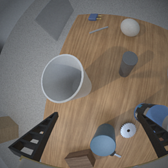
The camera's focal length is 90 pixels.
| the ball at column 130, row 27 separation from fingertips | 9 inches. |
| measured fingertip distance to the block at column 81, row 159 | 7 inches. |
| fingertip plane to the gear at column 129, row 132 | 2 inches. |
| sideways move to the gear at column 129, row 132 | Right 3 inches. |
| camera range to the cylinder at column 104, row 140 | 6 inches. |
| left/right shift for the cup at column 65, row 79 | Left 3 inches. |
| gripper-frame in-plane gripper move to the key at column 116, row 154 | Right 2 inches, down 7 inches. |
| the cylinder at column 104, row 140 side relative to gripper (left/right) | Right. |
